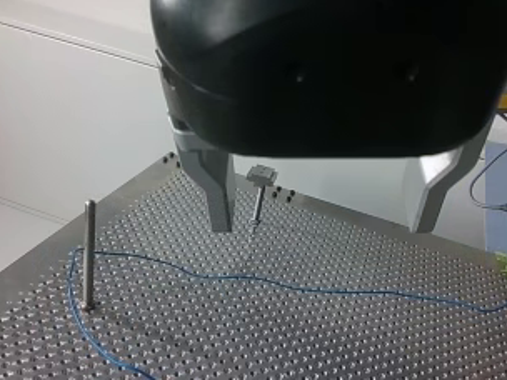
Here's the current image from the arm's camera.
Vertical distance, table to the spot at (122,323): 0.0 cm
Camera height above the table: 47.7 cm
